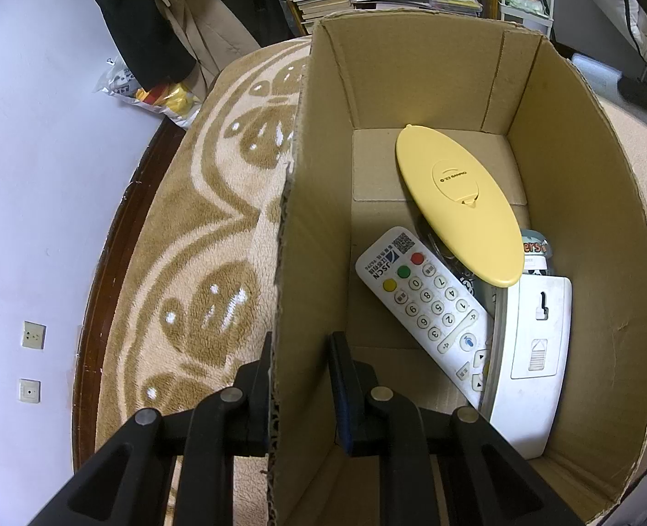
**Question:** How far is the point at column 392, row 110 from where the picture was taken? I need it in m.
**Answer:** 0.187

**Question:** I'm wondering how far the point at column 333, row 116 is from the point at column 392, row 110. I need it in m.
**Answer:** 0.074

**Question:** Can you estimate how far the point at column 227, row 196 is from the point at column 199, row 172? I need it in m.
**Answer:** 0.065

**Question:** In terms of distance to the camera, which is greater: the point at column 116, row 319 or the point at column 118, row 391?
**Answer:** point at column 116, row 319

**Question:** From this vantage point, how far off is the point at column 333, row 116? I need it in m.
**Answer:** 0.141

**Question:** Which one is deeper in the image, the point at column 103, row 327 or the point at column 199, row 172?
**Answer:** point at column 103, row 327

